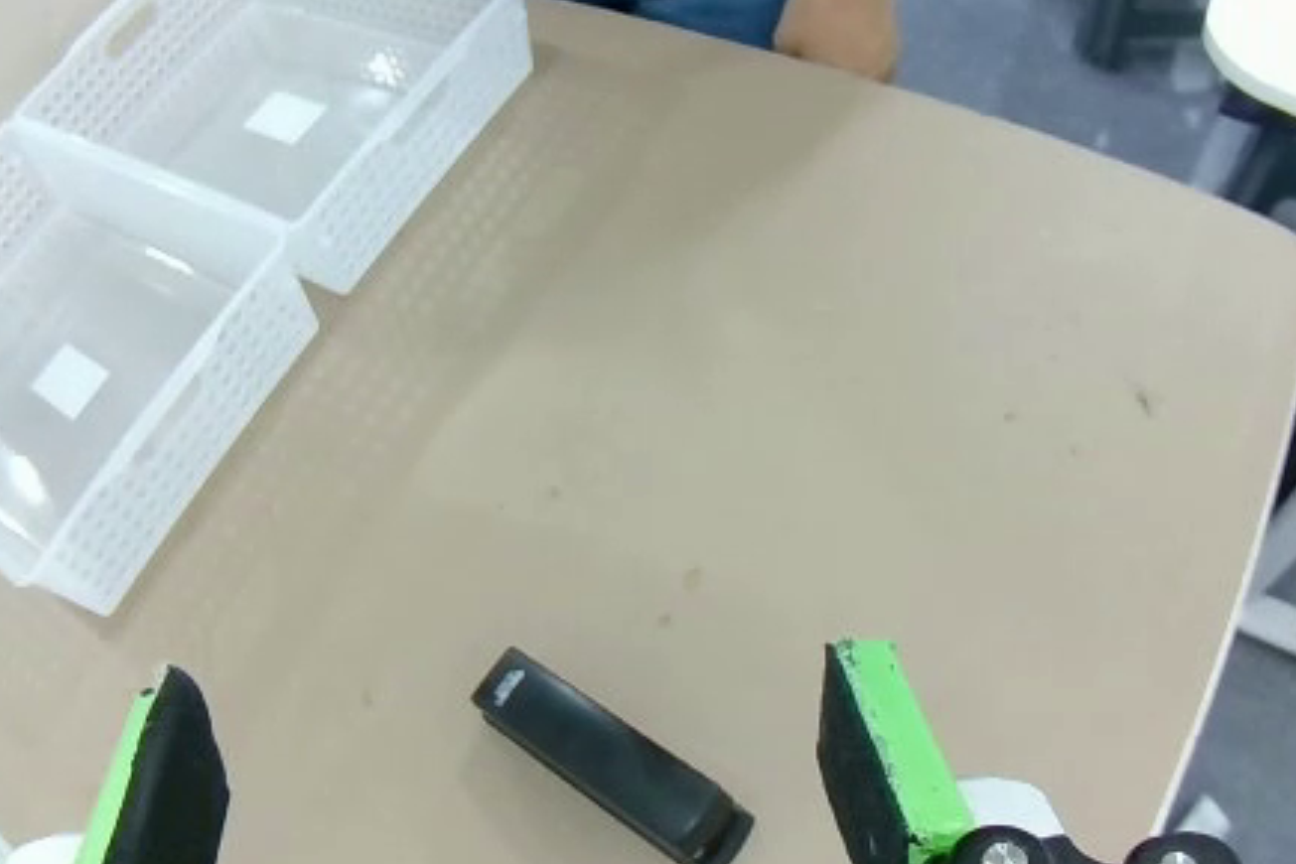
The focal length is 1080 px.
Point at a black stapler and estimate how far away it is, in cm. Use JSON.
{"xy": [609, 761], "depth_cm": 39.0}
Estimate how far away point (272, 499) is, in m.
0.518
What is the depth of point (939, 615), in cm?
43.5
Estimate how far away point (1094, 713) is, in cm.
40.1
